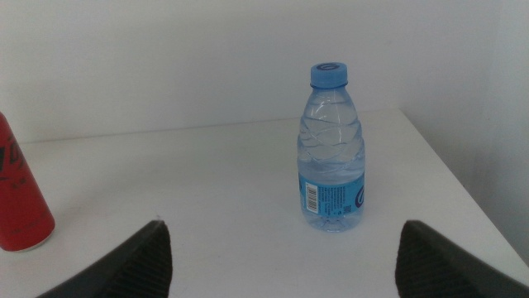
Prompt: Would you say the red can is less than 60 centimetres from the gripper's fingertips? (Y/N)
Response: Y

